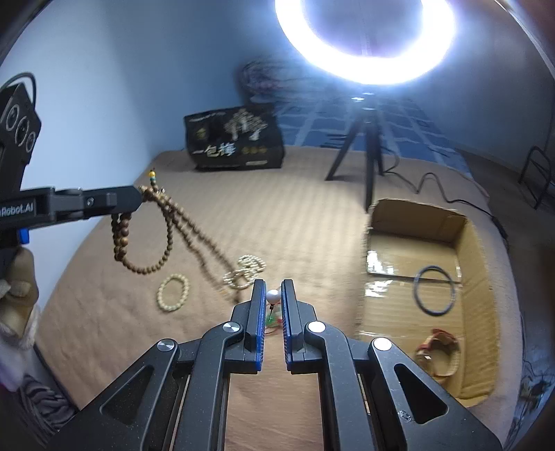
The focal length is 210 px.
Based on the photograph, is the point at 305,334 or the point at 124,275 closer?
the point at 305,334

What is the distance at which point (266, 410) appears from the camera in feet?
0.548

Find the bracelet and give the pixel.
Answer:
[173, 291]

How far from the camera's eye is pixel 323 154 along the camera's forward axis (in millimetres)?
492

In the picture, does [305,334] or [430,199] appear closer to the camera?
[305,334]

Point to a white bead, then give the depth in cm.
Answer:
[273, 296], 11.8 cm

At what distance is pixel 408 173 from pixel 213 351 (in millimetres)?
504

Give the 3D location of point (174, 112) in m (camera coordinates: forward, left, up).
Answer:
(0.658, 0.375, 0.446)

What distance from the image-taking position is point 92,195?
9.6 centimetres

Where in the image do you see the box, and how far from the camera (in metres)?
(416, 217), 0.261 metres

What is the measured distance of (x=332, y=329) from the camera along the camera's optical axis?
76 mm

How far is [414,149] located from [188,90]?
85.3cm

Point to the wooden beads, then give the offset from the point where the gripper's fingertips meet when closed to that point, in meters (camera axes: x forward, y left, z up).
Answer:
[146,243], offset (0.242, 0.254, 0.012)

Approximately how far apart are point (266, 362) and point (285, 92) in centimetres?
112.5

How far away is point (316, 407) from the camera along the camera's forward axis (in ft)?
0.534

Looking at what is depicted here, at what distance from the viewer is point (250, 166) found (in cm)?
48.3

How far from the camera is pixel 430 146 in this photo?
1.685ft

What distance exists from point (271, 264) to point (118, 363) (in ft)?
0.950

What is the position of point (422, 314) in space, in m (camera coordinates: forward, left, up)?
(0.203, -0.185, -0.104)

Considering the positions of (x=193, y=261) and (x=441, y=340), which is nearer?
(x=441, y=340)

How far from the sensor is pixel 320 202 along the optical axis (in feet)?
1.245
